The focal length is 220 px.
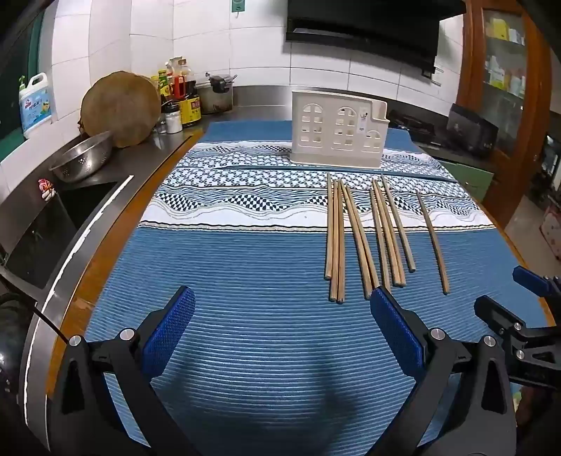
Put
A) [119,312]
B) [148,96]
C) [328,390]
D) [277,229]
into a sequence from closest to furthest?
[328,390] < [119,312] < [277,229] < [148,96]

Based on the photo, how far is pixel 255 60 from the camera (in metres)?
0.891

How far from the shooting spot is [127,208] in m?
0.328

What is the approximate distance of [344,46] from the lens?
2.610 ft

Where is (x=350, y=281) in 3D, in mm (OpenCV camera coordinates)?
(73, 59, 221)

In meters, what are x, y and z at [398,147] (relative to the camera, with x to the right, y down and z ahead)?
(0.351, -0.242, 0.557)

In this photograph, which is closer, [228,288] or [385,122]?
[228,288]

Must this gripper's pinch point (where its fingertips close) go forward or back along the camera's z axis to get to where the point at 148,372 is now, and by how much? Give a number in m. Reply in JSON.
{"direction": "back", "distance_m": 0.076}

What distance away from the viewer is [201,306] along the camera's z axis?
0.635 feet

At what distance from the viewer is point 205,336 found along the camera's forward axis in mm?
171

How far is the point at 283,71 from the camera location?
0.945 m

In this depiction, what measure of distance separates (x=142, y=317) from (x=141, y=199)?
10.30 inches

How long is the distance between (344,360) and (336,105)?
1.238 feet

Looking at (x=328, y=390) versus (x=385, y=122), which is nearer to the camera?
(x=328, y=390)

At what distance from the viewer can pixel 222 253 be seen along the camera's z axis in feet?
0.811

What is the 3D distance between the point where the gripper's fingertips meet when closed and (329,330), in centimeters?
8.9

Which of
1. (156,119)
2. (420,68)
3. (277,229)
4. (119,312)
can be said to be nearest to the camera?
(119,312)

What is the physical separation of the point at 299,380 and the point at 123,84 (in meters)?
0.880

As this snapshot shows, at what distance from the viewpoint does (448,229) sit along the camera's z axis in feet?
0.941

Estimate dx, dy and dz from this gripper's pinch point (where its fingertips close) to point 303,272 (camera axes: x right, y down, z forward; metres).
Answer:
(0.022, 0.014, 0.100)

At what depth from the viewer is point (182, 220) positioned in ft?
0.944

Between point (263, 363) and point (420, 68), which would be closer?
point (263, 363)

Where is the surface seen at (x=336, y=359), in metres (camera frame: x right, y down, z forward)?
(0.046, 0.115, 0.158)

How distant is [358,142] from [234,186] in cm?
24.6

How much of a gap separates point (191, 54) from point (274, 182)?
1.090 metres

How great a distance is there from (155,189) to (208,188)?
130mm

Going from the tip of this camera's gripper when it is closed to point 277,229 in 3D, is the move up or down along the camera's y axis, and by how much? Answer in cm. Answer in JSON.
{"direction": "up", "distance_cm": 3.1}
